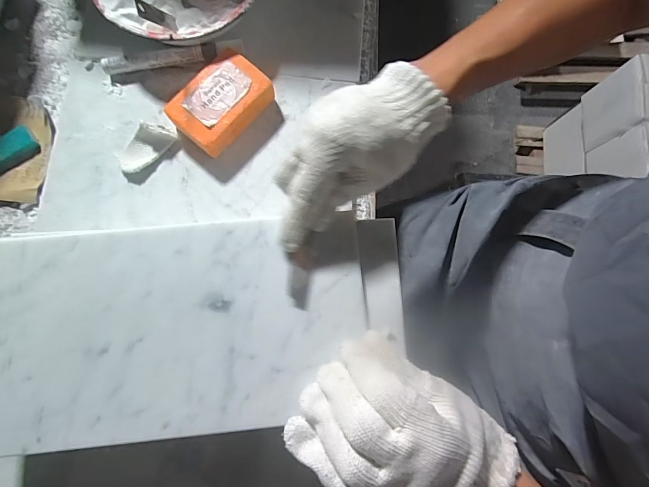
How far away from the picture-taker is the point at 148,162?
346 millimetres

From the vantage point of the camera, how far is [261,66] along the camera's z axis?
370mm

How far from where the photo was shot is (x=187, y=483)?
301mm

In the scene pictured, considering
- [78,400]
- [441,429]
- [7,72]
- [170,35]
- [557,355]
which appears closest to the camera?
[441,429]

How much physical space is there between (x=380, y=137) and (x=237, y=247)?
5.21 inches

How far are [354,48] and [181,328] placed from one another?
1.124 feet

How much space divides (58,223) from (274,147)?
22.0cm

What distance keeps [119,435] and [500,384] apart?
32.5 cm

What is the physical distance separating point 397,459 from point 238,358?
12.4 cm

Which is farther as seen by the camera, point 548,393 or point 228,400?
point 548,393

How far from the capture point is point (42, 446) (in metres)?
0.24

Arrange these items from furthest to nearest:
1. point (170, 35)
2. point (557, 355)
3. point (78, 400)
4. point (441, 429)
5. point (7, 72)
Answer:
point (7, 72)
point (170, 35)
point (557, 355)
point (78, 400)
point (441, 429)

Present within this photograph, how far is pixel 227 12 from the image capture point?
34.1 cm

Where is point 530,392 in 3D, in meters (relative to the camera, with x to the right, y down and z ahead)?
(0.177, 0.128, 0.300)

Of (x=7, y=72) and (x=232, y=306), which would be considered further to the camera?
(x=7, y=72)

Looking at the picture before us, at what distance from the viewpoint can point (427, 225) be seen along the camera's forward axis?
44.1cm

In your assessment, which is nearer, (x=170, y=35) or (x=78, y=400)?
(x=78, y=400)

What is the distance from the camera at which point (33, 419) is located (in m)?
0.24

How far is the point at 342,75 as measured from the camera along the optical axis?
0.38 metres

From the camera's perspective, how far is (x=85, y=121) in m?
0.36

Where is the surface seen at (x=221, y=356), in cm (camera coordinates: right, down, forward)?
(-7.4, 8.2, 25.2)

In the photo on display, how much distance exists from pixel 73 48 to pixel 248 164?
0.804 ft

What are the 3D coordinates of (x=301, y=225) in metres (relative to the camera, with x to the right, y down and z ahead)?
(-0.016, -0.013, 0.247)
